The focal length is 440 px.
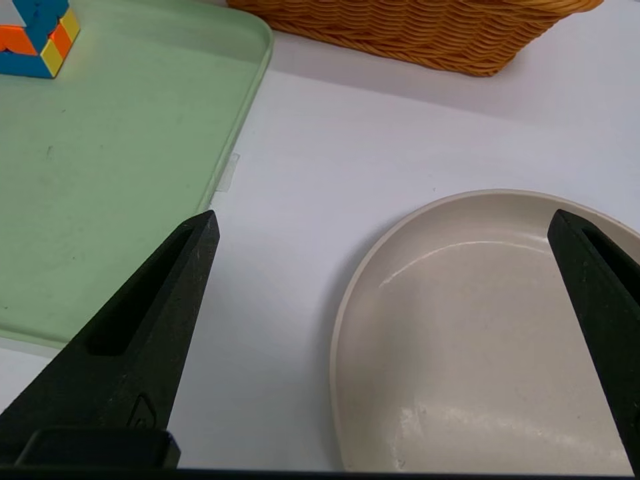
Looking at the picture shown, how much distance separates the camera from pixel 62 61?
315mm

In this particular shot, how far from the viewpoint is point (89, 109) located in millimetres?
296

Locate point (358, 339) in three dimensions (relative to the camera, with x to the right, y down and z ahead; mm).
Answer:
(19, 49, 212)

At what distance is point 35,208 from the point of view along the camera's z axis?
25.3 cm

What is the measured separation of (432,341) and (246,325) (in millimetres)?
96

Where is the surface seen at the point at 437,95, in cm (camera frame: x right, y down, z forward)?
(9.2, -11.2, 33.3)

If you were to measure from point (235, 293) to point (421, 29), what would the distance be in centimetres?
22.9

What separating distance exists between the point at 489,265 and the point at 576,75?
230 millimetres

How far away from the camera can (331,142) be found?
0.299 meters

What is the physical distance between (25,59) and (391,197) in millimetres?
255

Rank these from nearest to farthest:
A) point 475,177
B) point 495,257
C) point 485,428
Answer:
1. point 485,428
2. point 495,257
3. point 475,177

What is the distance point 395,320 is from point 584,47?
0.338 meters

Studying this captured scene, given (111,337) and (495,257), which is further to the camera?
(495,257)

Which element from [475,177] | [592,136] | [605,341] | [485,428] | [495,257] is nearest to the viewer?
[605,341]

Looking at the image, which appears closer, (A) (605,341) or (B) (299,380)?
(A) (605,341)

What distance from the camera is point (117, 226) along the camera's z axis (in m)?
0.251

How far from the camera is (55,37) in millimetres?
306

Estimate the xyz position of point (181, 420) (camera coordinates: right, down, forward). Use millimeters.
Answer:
(-63, 83, 201)

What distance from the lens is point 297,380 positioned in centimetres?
21.4

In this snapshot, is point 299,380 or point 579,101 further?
point 579,101

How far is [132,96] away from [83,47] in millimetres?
65

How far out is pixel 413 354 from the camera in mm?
216

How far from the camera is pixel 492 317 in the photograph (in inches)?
9.08
